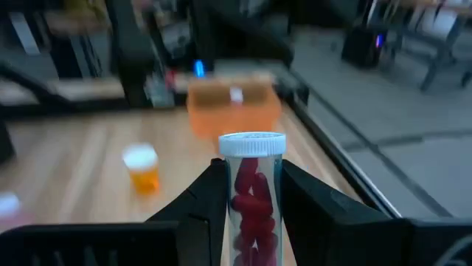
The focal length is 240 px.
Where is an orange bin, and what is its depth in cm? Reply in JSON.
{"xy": [233, 106], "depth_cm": 50.4}
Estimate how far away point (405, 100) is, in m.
2.462
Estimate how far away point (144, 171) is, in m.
0.343
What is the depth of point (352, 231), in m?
0.050
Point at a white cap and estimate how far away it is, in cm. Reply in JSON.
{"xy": [245, 144], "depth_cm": 9.1}
